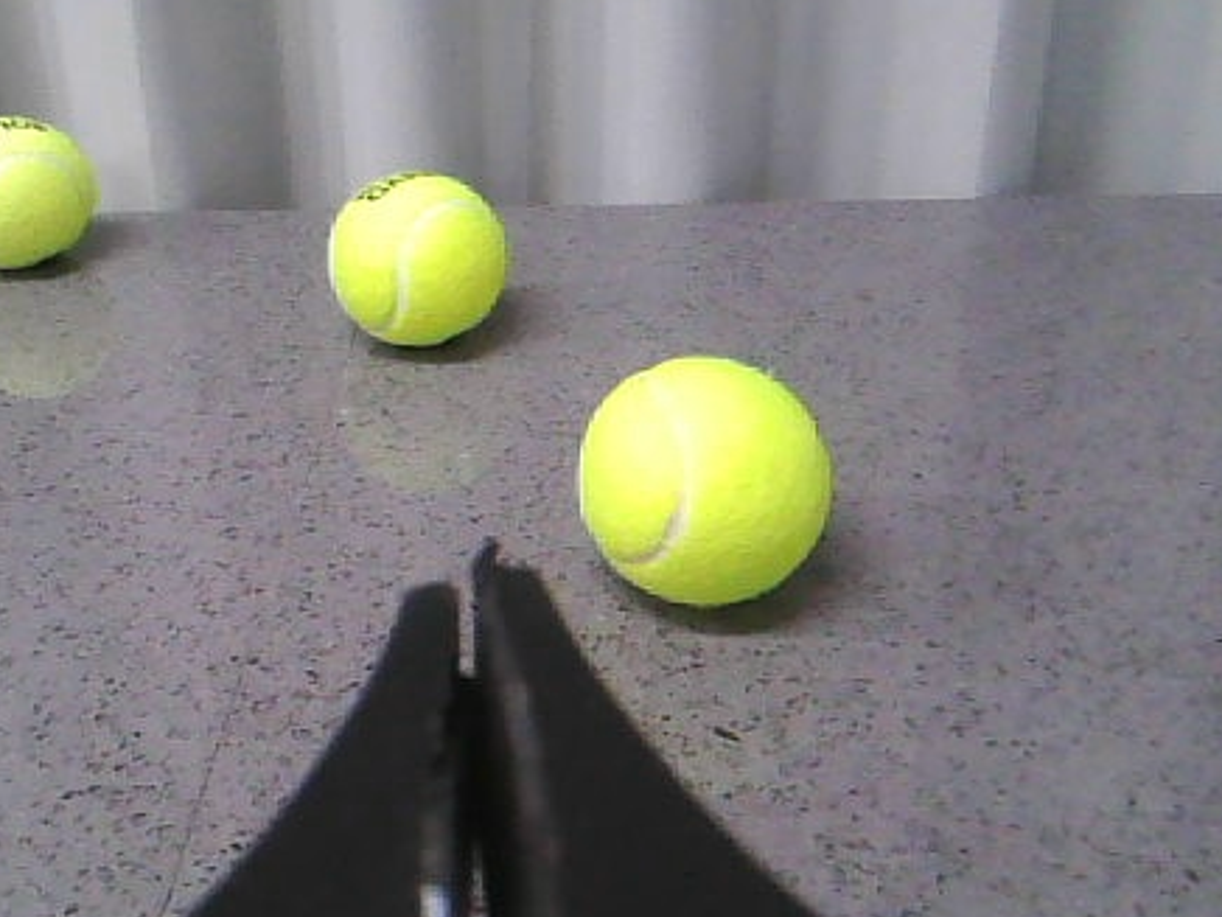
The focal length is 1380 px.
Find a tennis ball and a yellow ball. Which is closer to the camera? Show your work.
Tennis ball: pixel (704, 466), depth ≈ 35.1 cm
Yellow ball: pixel (419, 248), depth ≈ 50.2 cm
Compare the depths: 35.1 < 50.2
Closer to the camera: tennis ball
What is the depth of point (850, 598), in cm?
38.2
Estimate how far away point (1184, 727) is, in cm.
33.2
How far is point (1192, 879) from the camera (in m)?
0.29
